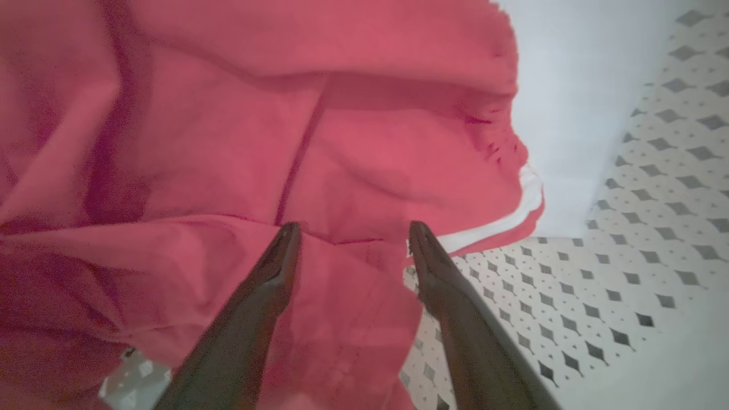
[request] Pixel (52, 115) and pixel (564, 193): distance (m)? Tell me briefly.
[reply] The vector from pixel (52, 115) to pixel (564, 193) has a length of 0.233 metres.
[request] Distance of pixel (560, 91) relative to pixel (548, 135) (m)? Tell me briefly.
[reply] The vector from pixel (548, 135) to pixel (560, 91) has a length of 0.023 metres.
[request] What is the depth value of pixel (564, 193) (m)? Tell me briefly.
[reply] Pixel (564, 193) lies at roughly 0.166 metres from the camera.
